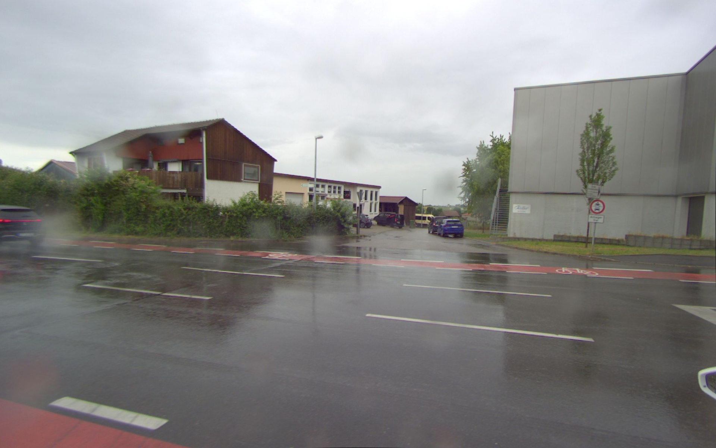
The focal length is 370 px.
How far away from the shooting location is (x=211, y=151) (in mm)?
28588

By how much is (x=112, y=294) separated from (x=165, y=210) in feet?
18.3

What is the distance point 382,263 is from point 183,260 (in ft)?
41.9

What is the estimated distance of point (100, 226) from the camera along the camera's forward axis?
67.5 feet

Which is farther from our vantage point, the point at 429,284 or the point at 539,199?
the point at 539,199

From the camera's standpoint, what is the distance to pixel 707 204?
63.7ft

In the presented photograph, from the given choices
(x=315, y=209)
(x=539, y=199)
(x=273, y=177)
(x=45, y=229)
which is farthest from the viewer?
(x=273, y=177)

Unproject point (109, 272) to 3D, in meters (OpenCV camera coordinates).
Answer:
(-14.00, 2.43, 20.44)

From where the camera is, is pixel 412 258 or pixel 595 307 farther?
pixel 595 307

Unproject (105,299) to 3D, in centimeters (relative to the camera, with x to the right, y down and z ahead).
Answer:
(-1392, 381, 2004)

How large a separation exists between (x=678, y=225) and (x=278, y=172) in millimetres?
30798

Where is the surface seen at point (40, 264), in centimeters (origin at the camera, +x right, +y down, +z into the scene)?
(-1237, 140, 1417)

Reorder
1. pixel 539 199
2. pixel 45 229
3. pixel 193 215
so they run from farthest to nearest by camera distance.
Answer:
pixel 539 199 → pixel 193 215 → pixel 45 229

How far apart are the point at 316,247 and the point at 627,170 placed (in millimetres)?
21406

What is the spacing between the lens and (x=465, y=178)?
3067 inches

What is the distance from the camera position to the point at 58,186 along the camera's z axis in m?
21.4

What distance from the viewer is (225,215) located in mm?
20166

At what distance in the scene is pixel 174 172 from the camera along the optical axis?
28.5m

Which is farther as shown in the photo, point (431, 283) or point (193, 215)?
point (193, 215)

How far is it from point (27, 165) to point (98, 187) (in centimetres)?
728

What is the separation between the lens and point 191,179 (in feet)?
93.4

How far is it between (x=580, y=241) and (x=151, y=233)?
23.1 m

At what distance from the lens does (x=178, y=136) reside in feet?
102
